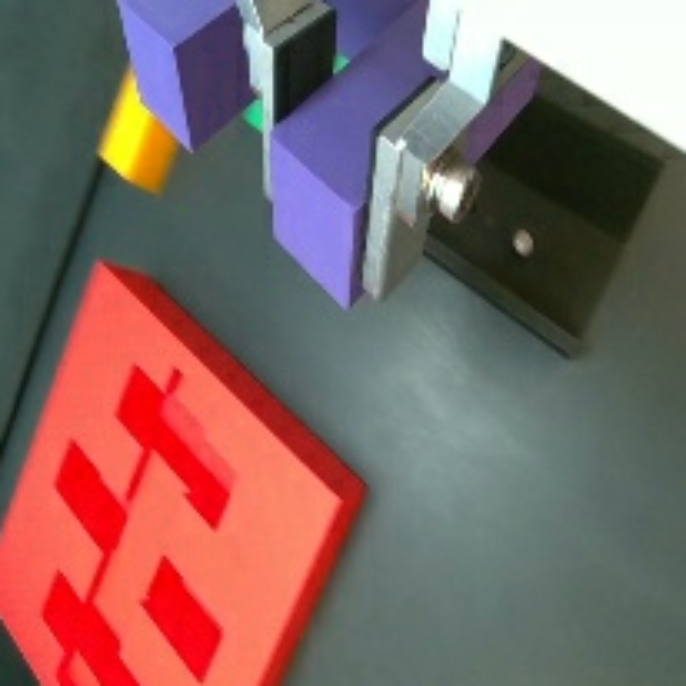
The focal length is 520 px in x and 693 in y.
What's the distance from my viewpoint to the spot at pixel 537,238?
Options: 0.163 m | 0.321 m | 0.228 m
0.321 m
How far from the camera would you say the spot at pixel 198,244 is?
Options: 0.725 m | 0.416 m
0.416 m
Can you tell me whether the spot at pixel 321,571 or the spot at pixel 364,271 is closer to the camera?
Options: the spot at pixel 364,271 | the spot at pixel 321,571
the spot at pixel 364,271
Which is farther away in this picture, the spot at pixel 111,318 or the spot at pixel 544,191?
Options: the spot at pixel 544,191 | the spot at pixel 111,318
the spot at pixel 111,318
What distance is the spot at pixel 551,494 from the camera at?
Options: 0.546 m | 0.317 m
0.317 m
